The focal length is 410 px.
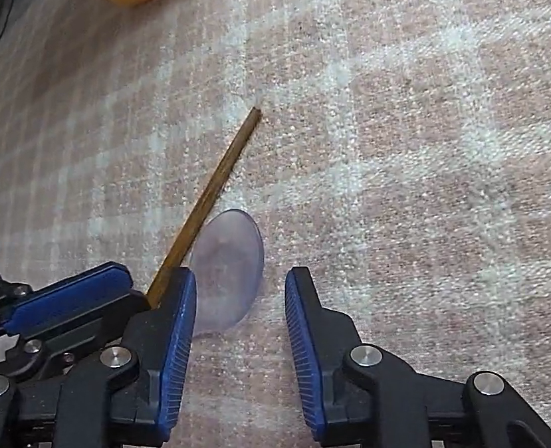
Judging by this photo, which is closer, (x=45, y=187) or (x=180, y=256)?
(x=180, y=256)

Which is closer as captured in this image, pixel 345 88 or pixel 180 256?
pixel 345 88

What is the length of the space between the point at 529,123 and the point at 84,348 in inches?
6.51

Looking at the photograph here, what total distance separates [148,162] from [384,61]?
12.1 centimetres

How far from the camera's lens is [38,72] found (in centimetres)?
31.2

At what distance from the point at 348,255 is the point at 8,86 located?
42.2cm

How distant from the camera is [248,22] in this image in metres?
0.171

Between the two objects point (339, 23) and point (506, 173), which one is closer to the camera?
point (506, 173)

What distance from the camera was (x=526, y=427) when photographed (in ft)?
0.200

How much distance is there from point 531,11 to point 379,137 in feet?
0.230

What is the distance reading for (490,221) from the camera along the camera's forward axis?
10.6cm

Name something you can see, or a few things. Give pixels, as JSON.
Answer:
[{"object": "clear plastic spoon", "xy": [226, 280]}]

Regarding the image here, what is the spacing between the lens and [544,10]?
0.099m

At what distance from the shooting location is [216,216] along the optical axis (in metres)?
0.162

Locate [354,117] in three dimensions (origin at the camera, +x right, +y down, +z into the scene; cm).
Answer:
(2.7, -3.5, 13.4)

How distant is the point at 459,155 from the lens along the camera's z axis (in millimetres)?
113

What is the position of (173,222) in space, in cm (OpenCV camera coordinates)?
(-4.4, 0.0, 17.6)

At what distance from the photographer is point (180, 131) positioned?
0.183 meters
